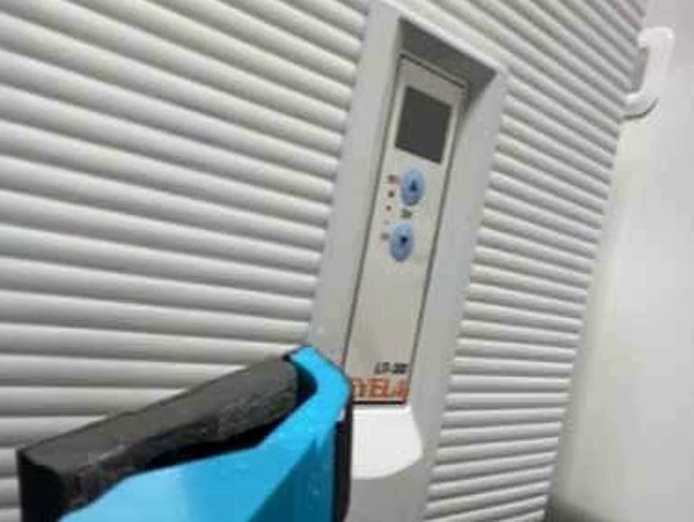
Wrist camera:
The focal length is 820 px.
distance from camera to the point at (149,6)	8in
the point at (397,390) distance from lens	12in
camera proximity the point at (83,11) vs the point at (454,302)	the point at (83,11)
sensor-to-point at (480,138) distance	12in
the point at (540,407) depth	15in
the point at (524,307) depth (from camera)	14in
